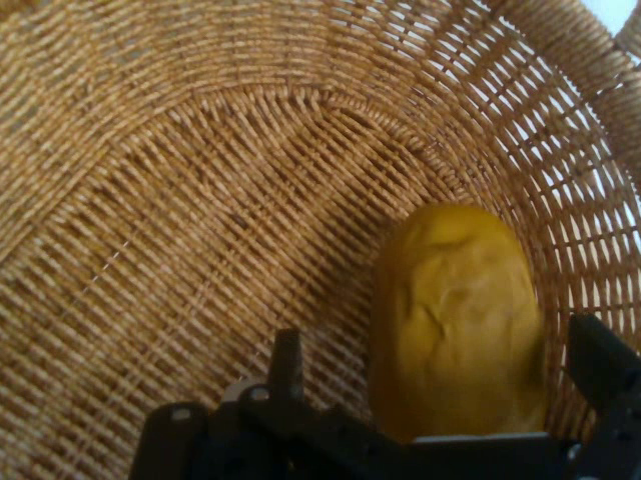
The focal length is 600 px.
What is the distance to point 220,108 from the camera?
0.803 feet

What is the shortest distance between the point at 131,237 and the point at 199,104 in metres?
0.061

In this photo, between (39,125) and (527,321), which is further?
(39,125)

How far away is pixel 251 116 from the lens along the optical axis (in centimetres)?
24.5

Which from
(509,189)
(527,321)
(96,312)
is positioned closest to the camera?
(527,321)

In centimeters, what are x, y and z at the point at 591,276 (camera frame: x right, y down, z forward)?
(10.2, 1.4, 23.0)

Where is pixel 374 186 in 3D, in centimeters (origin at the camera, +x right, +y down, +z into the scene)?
(2.2, -2.2, 24.8)

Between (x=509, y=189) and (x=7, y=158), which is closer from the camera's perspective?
(x=7, y=158)

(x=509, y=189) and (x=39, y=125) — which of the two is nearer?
(x=39, y=125)

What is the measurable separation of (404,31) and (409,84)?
0.85 inches

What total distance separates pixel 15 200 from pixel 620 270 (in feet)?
0.706

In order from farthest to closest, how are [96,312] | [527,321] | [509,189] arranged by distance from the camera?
[509,189]
[96,312]
[527,321]

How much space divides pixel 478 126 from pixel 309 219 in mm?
82

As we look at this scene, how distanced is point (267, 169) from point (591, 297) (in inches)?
5.22

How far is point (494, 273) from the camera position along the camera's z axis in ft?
0.615

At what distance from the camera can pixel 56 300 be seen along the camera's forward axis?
210 mm

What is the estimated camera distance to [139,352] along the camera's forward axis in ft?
0.700

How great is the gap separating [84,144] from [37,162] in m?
0.017

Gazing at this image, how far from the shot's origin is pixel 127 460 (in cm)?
20.3

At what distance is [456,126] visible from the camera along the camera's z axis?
0.258m

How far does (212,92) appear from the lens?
0.244 m

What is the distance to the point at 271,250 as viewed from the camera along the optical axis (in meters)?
0.234

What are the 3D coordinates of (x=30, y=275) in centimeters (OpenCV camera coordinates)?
(-10.1, 1.3, 21.3)
